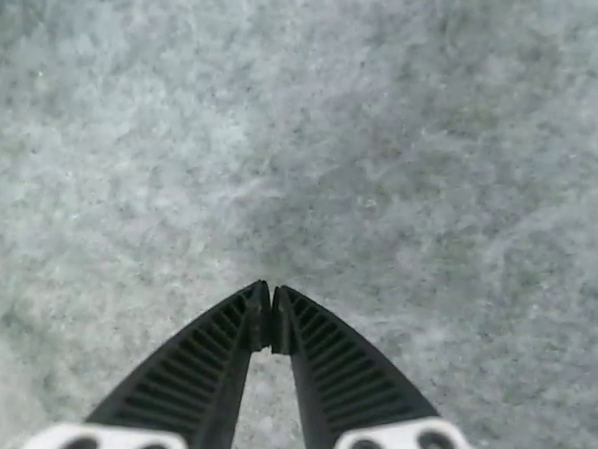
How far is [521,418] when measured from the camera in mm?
133

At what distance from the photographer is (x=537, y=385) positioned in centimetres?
13.1

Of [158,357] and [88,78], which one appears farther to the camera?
[88,78]

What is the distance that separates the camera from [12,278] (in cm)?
12.8

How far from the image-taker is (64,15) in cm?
11.8

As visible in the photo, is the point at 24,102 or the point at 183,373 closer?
the point at 183,373

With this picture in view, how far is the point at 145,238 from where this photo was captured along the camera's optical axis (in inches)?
4.95

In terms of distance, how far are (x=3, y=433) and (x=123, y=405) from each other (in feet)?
0.285

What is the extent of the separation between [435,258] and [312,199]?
0.039 metres

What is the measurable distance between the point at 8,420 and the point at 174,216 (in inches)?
3.37

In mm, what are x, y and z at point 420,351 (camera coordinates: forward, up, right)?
(130, -37, 36)

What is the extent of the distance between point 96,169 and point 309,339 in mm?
76

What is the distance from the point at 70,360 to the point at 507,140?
0.142 meters

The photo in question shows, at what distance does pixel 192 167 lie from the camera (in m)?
0.123

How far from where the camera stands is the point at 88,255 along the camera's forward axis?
0.127m

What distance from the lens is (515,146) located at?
12.1cm

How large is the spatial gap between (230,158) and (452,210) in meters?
0.064

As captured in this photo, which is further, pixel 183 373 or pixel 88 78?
pixel 88 78

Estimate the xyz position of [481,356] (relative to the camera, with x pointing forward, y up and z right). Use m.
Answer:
(0.130, -0.039, 0.054)

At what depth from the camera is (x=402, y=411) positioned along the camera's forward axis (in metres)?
0.084

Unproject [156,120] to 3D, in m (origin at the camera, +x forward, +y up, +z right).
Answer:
(0.121, 0.029, -0.040)
